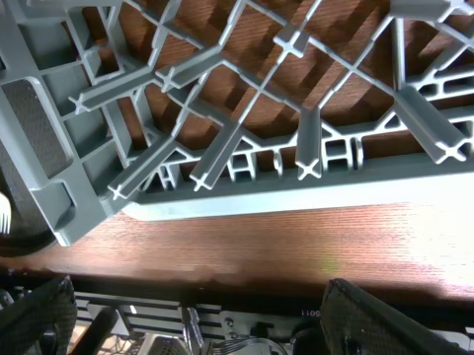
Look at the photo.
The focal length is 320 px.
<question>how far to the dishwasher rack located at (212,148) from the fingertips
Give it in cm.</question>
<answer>The fingertips are 10.9 cm from the dishwasher rack located at (212,148).</answer>
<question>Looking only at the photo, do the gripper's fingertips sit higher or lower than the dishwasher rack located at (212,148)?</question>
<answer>The gripper's fingertips are lower in the photo.</answer>
